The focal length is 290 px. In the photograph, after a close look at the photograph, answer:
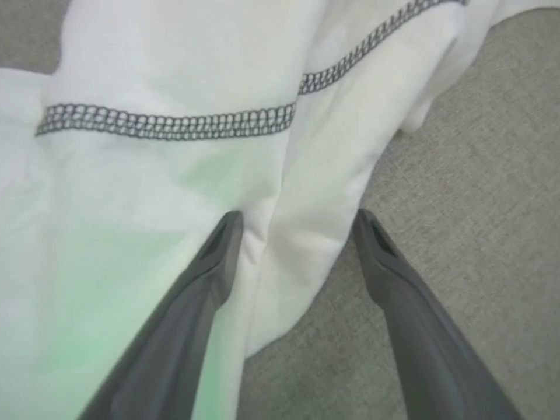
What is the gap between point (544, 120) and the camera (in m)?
0.112

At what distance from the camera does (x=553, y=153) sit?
0.358ft

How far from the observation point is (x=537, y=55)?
0.389ft

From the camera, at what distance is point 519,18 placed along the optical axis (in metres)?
0.124

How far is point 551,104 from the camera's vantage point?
0.113 m
